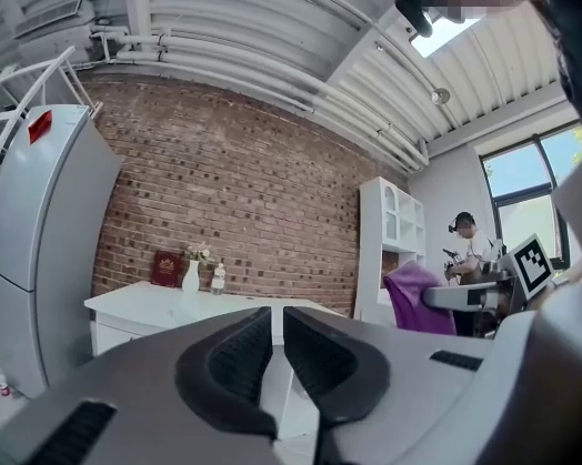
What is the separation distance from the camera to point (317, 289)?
1.418 meters

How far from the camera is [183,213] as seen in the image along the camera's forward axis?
1.012 m

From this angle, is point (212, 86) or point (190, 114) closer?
point (190, 114)

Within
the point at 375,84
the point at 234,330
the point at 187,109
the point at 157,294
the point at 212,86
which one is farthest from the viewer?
the point at 375,84

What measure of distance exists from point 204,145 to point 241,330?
4.689ft

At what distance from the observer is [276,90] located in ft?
4.210

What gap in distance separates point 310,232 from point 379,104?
1.826 metres

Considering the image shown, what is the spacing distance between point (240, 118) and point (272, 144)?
1.278 feet

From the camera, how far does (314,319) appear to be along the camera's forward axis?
9.4 cm

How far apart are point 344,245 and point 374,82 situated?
1.819 meters

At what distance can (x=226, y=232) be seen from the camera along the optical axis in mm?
1134

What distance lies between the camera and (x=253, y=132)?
1.320 m

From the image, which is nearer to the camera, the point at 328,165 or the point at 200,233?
the point at 200,233

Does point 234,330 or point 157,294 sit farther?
point 157,294

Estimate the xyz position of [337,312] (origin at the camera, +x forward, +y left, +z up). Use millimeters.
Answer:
(1488, -440, -752)

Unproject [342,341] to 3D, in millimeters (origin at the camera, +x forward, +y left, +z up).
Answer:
(65, -23, -47)

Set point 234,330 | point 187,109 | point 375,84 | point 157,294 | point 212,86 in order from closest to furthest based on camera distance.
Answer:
1. point 234,330
2. point 157,294
3. point 187,109
4. point 212,86
5. point 375,84

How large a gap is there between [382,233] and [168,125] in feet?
6.667

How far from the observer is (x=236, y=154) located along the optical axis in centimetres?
122.6

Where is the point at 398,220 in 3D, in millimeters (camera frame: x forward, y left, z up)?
(1559, -1084, 115)

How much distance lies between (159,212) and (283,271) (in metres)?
1.010

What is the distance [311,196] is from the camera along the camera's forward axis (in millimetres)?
1504

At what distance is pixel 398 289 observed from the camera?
0.733ft
